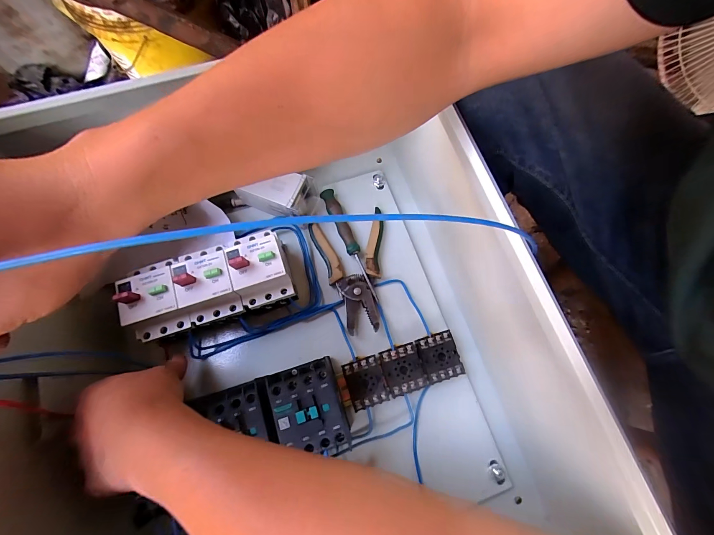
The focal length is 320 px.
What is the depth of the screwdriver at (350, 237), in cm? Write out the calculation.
Edge pixels: (323, 190), (377, 299)
True span across the line of sight ≈ 15.1 cm
Span in pixels = √((377 − 323)² + (299 − 190)²) = 122 px
Distance from the camera = focal length × true span / span in pixels = 320 × 15.1 / 122 = 39.6 cm
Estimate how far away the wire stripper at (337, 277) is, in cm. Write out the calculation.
Edge pixels: (312, 223), (354, 335)
True span across the line of sight ≈ 14.8 cm
Span in pixels = √((354 − 312)² + (335 − 223)²) = 120 px
Distance from the camera = focal length × true span / span in pixels = 320 × 14.8 / 120 = 39.5 cm
